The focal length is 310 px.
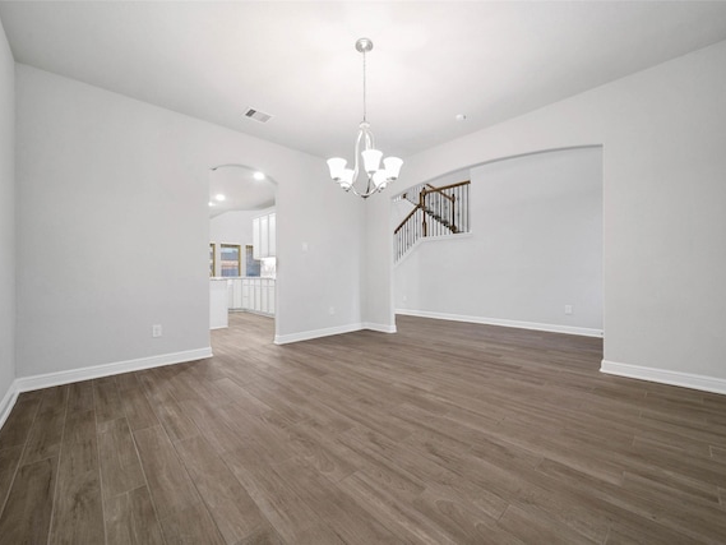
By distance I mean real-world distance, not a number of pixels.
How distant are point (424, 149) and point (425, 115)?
107 cm

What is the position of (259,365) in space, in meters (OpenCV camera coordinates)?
(-1.12, 1.01, 3.31)

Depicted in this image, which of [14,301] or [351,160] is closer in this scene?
[14,301]

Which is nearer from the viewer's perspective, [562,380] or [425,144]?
[562,380]

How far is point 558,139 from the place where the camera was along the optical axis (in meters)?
3.31

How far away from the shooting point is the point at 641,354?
2.86 metres

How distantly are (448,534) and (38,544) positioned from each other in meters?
1.50

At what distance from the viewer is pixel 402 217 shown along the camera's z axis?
8.70m

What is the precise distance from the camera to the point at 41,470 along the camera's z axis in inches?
60.6

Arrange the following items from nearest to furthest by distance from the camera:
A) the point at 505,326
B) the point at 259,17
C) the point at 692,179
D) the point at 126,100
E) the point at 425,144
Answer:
the point at 259,17 < the point at 692,179 < the point at 126,100 < the point at 425,144 < the point at 505,326

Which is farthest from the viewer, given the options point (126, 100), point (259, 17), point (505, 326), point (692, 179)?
point (505, 326)

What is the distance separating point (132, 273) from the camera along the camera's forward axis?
313 centimetres

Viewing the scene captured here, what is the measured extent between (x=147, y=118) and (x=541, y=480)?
14.7 feet

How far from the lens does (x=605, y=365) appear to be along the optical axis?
3034 mm

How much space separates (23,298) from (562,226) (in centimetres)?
685

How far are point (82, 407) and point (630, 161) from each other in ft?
16.8

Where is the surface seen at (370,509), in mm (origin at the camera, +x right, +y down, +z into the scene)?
(33, 985, 1271)

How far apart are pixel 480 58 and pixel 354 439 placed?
3.12m

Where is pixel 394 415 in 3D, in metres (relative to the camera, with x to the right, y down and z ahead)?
(0.22, 1.00, 2.13)

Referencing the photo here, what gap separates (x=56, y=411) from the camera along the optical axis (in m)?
2.20

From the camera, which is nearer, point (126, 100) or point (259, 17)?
point (259, 17)

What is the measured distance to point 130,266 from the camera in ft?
10.2

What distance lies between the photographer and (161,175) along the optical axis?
3.31 m
